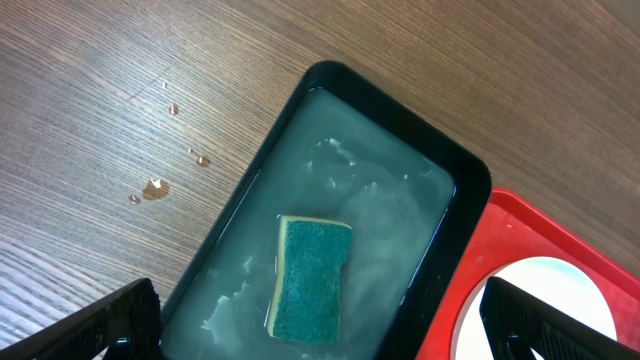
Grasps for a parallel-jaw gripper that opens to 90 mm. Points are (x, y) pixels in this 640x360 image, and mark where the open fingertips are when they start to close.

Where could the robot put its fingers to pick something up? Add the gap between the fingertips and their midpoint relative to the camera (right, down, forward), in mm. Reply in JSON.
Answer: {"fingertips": [[262, 269], [345, 277]], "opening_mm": 71, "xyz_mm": [-13, 77, 268]}

